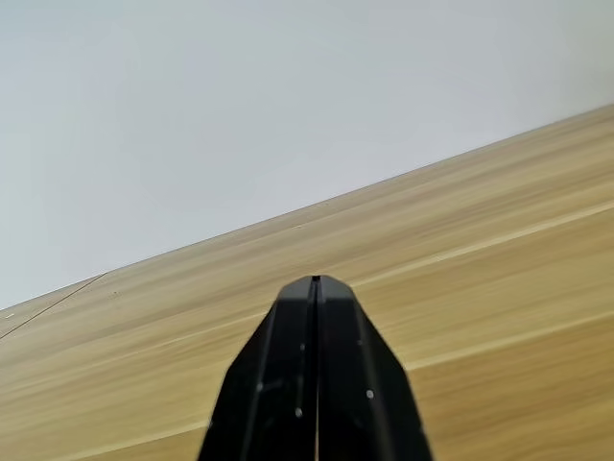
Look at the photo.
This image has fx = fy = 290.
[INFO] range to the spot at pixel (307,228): 0.489 metres
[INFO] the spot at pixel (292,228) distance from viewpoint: 0.512 metres
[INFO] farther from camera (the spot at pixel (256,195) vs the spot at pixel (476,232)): The spot at pixel (256,195)
